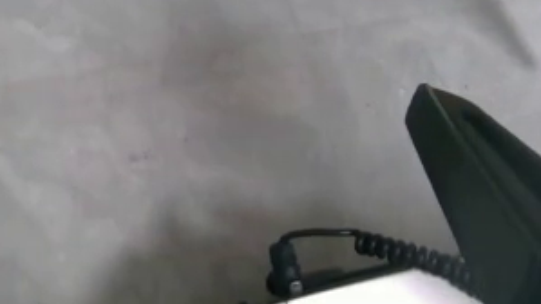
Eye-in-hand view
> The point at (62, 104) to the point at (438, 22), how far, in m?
0.542 metres or so.
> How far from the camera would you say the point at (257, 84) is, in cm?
It's about 80.7 centimetres away.
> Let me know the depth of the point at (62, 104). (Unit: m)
That's 0.735 metres.
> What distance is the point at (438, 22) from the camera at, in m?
The depth is 0.897 metres.
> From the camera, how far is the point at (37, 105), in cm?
Estimated at 72.6 centimetres.
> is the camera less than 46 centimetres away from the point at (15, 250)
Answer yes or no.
no
